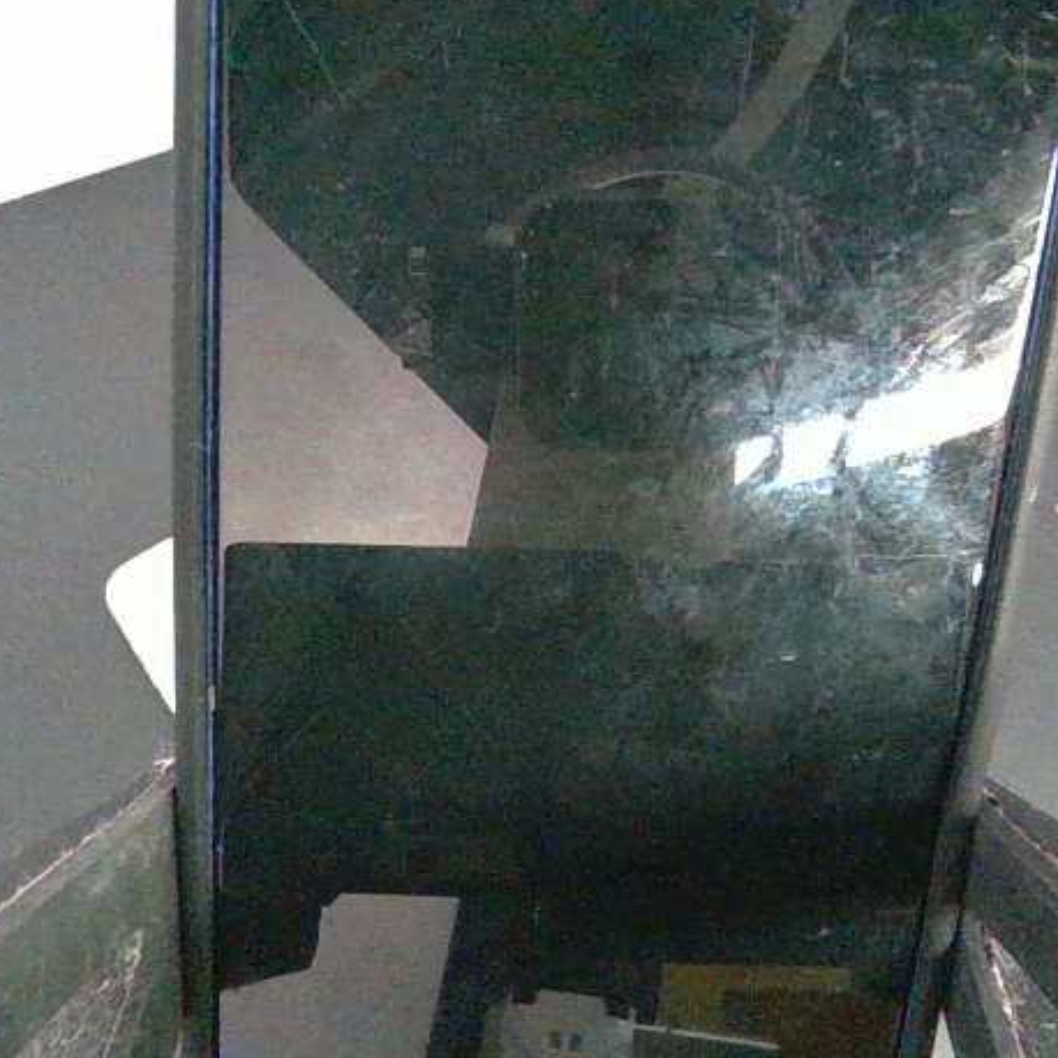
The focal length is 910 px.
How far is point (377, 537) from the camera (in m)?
0.078
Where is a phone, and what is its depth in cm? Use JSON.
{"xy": [617, 282], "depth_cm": 7.3}
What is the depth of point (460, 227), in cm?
7.2
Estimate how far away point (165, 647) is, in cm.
37.0
